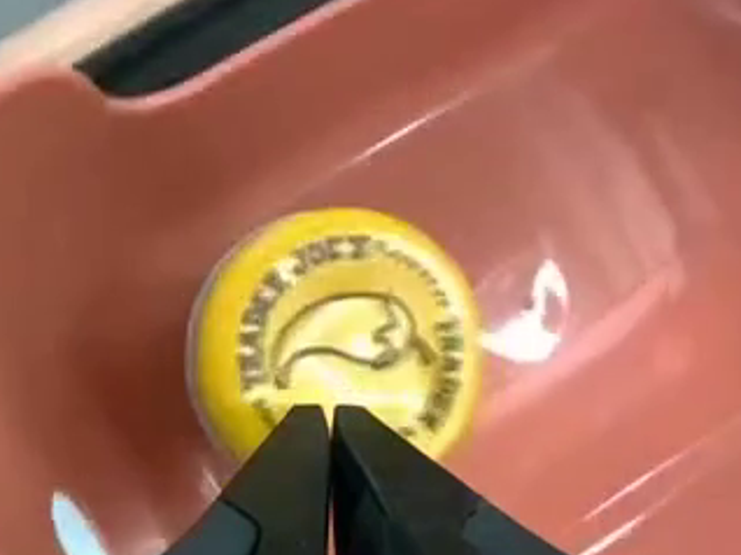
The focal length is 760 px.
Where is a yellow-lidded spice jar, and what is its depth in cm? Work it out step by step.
Pixel: (334, 341)
Edges: (189, 336), (480, 329)
Apparent size = √((480 - 189)² + (336 - 329)²) = 291 px
Actual size ≈ 5.7 cm
Distance = focal length · actual size / apparent size = 760 · 5.7 / 291 = 14.9 cm
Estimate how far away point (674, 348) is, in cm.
24.1
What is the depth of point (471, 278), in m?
0.238
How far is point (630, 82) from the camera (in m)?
0.245
